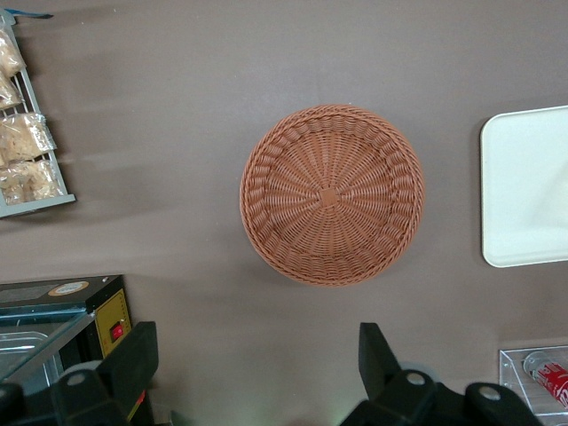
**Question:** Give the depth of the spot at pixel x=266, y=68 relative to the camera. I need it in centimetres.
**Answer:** Depth: 56.4 centimetres.

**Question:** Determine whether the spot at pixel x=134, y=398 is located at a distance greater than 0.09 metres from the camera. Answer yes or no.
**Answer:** Yes.

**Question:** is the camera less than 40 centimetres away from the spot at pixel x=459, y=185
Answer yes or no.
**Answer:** No.

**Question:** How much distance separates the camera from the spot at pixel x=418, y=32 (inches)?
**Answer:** Maybe 21.5 inches.

